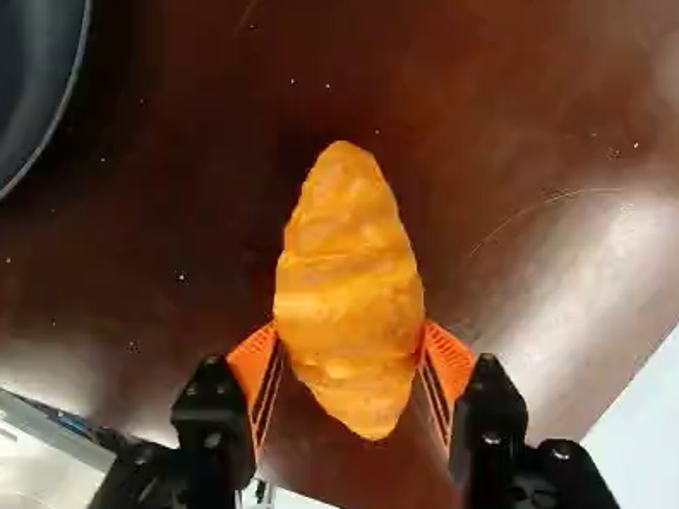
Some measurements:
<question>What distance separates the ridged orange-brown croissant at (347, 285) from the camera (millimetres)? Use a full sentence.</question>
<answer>From where the picture was taken, the ridged orange-brown croissant at (347, 285) is about 159 mm away.</answer>
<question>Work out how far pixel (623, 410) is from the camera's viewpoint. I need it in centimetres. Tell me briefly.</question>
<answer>The depth of pixel (623, 410) is 106.2 cm.</answer>
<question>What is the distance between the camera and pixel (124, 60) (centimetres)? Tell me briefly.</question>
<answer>Looking through the camera, pixel (124, 60) is about 17.7 cm away.</answer>
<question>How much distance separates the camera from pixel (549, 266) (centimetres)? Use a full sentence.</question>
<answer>From where the picture was taken, pixel (549, 266) is about 19.8 cm away.</answer>
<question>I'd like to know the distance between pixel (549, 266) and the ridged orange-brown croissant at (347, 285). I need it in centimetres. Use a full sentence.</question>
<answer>From pixel (549, 266) to the ridged orange-brown croissant at (347, 285) it is 10.8 cm.</answer>
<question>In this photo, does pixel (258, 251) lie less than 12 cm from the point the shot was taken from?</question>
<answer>no</answer>
